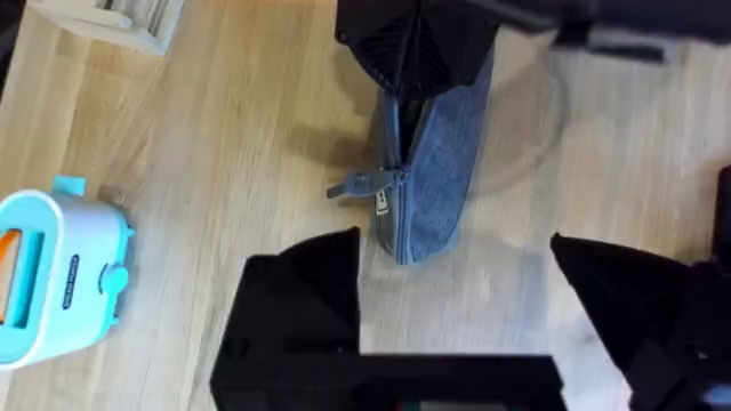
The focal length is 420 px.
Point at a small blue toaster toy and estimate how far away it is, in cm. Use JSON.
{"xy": [57, 274], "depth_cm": 31.5}
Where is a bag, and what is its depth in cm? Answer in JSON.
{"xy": [440, 171], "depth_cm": 31.3}
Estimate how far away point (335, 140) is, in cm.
39.6
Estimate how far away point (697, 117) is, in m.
0.363
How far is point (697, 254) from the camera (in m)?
0.351
